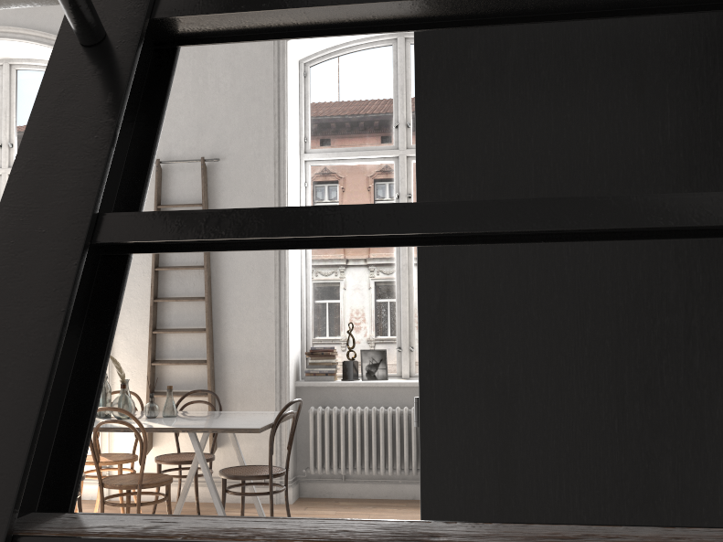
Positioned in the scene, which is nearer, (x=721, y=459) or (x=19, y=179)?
(x=19, y=179)

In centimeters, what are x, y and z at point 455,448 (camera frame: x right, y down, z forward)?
(13, 25, 116)

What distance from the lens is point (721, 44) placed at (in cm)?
116

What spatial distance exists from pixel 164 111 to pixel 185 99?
6.25 meters

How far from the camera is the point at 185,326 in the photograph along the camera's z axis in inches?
259

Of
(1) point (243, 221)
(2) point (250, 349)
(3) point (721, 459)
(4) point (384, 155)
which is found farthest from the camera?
(4) point (384, 155)

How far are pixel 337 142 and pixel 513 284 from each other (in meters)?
6.03

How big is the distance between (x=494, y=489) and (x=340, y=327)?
5.81m

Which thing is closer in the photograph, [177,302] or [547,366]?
[547,366]

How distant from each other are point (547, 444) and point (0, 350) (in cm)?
81

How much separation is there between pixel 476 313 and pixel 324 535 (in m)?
0.72

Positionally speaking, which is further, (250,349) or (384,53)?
(384,53)

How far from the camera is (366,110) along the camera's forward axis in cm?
707

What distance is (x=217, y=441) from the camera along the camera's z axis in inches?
255

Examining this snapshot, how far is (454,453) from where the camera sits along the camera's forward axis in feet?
3.79

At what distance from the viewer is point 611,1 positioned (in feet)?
2.39

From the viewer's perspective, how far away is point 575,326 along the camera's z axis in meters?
1.15

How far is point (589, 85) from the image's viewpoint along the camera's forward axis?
3.86 feet

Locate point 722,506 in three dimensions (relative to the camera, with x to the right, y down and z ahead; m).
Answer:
(0.49, 0.32, 1.11)

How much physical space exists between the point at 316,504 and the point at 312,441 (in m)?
0.49

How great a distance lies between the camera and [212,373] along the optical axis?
21.2 feet

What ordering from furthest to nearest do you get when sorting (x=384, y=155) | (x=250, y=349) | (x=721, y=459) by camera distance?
(x=384, y=155) → (x=250, y=349) → (x=721, y=459)

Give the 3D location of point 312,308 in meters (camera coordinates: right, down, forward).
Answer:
(-0.43, 0.32, 6.98)
